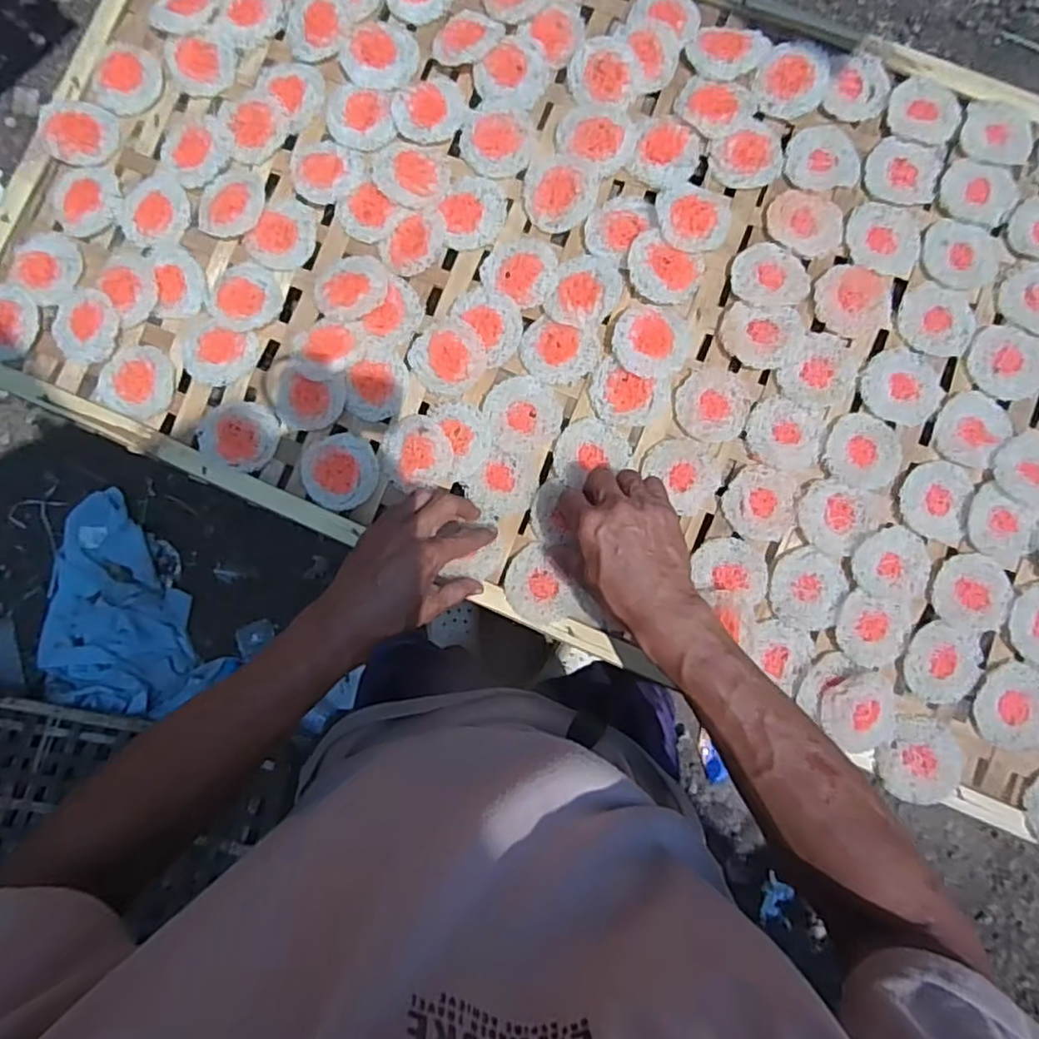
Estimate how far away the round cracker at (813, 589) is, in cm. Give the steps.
Edge pixels: (823, 553), (789, 622)
Real span: about 6.6 cm
Span in the image = sqrt((823 - 789)^2 + (622 - 553)^2) = 77 px
Focal length: about 660 px
Distance = focal length * real span / span in the image = 660 * 6.6 / 77 = 56.6 cm
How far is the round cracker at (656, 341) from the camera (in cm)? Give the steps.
Edge pixels: (611, 339), (692, 339)
Real span: about 7.1 cm
Span in the image = 692 - 611 = 81 px
Distance = focal length * real span / span in the image = 660 * 7.1 / 81 = 57.9 cm
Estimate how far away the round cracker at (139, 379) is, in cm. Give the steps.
Edge pixels: (96, 384), (175, 384)
Real span: about 7.2 cm
Span in the image = 175 - 96 = 79 px
Distance = focal length * real span / span in the image = 660 * 7.2 / 79 = 60.2 cm
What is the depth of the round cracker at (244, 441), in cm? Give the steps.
Edge pixels: (196, 436), (281, 436)
Real span: about 7.7 cm
Span in the image = 281 - 196 = 85 px
Distance = focal length * real span / span in the image = 660 * 7.7 / 85 = 59.8 cm
